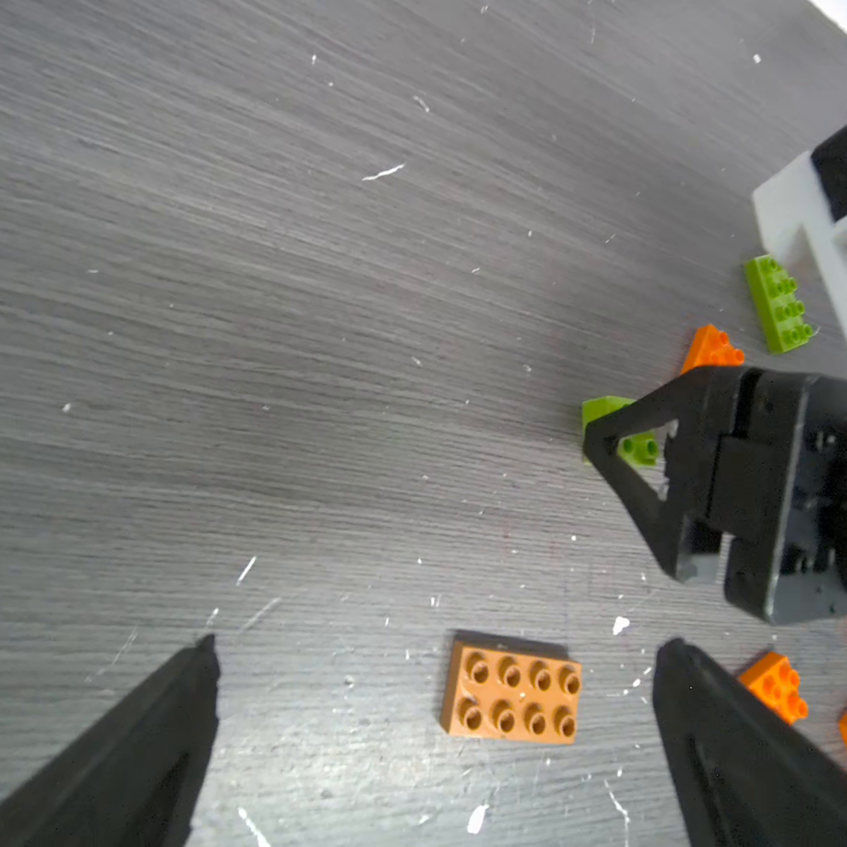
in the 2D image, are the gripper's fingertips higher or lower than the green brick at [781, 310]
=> The gripper's fingertips are lower in the 2D image.
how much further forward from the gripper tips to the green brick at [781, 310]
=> It's 254 mm.
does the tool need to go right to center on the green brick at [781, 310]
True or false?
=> True.
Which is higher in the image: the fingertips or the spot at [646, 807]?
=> In the image, the fingertips appear higher than the spot at [646, 807].
